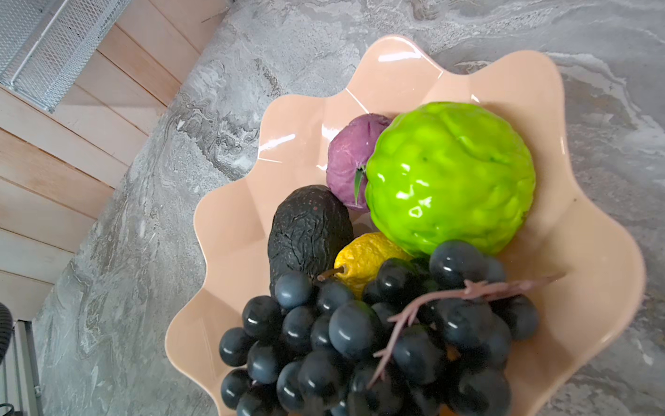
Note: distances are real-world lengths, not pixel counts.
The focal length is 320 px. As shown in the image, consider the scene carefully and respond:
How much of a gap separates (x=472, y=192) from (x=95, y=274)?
53.8 centimetres

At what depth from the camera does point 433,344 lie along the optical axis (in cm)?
10.0

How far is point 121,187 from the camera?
555 millimetres

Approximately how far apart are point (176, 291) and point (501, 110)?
335 millimetres

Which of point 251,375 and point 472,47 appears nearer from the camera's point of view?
point 251,375

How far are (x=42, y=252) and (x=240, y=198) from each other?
0.561m

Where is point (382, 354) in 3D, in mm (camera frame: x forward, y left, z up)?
(98, -16, -44)

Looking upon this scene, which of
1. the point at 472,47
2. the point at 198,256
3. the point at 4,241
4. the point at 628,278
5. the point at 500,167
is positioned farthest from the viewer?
the point at 4,241

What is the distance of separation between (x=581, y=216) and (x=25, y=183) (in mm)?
745

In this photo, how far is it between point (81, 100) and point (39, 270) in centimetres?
30.3

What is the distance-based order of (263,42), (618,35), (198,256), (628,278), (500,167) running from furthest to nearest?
(263,42) → (198,256) → (618,35) → (500,167) → (628,278)

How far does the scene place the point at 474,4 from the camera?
0.930ft

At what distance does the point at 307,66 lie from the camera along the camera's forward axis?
39.0cm

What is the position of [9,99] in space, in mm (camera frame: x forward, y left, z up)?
(505, 508, 158)

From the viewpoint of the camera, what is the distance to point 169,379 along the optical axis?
0.930ft

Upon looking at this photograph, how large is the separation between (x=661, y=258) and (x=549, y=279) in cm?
7.9

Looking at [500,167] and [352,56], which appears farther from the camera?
[352,56]

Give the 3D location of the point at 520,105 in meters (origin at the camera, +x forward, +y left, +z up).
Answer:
(0.153, -0.088, 0.045)

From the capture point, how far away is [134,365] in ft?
1.049

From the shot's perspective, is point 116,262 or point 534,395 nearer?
point 534,395

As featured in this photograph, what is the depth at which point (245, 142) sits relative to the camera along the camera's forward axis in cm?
39.2

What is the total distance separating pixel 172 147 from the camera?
507 millimetres

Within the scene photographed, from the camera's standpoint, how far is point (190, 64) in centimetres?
67.8
